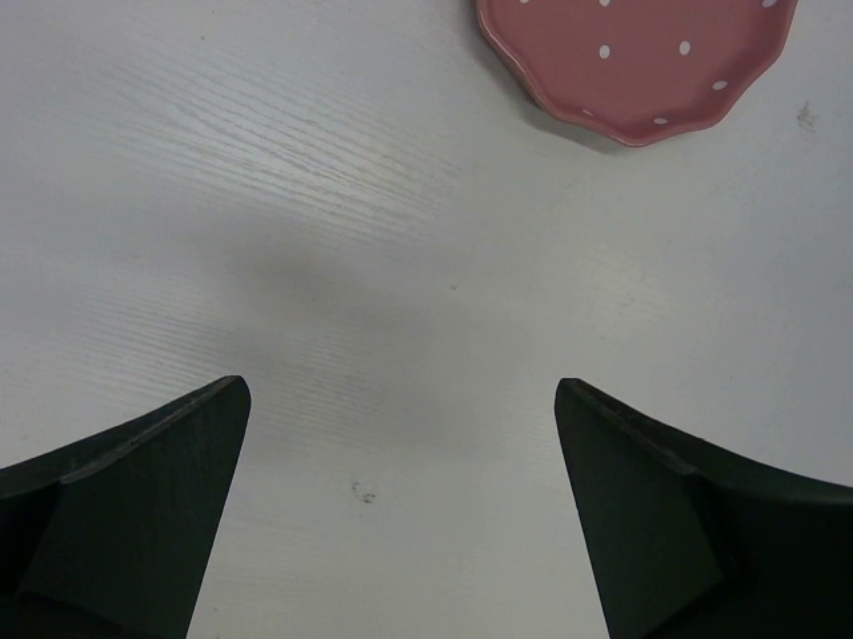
(1) Say whether the loose pink plate at [636, 65] is less than 13 cm from the pincer tips. (Y/N)
Solution: N
